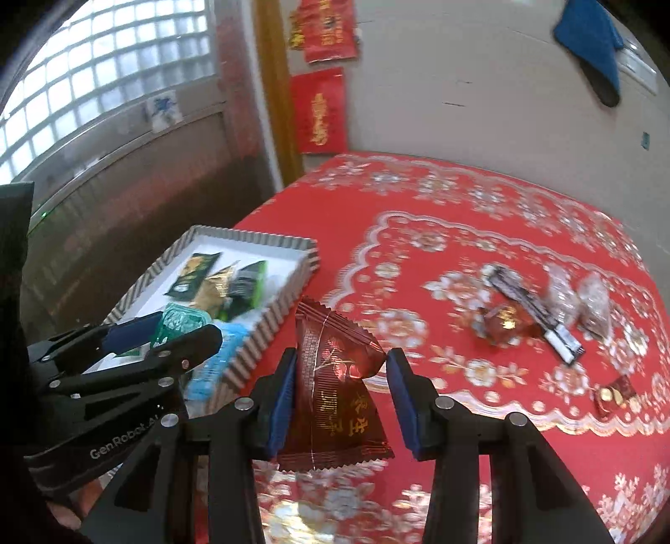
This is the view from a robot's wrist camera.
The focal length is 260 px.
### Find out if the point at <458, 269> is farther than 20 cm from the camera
Yes.

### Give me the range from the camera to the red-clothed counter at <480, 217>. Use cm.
36.8 cm.

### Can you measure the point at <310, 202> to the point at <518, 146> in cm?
52.0 cm.

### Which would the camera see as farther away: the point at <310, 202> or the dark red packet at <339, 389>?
The point at <310, 202>.

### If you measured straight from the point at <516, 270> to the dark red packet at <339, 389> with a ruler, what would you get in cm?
29.9 cm.

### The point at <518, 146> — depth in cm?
44.5 cm.

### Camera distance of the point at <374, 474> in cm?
15.1 cm.

